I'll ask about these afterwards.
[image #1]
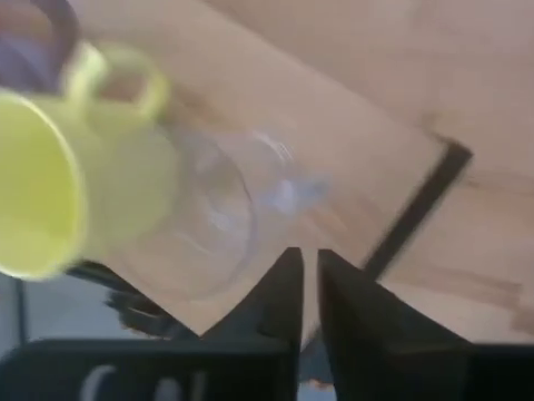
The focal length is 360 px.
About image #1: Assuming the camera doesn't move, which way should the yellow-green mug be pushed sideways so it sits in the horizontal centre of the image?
right
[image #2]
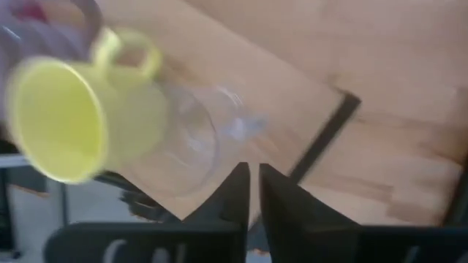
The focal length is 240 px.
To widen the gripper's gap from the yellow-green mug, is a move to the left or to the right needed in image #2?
right
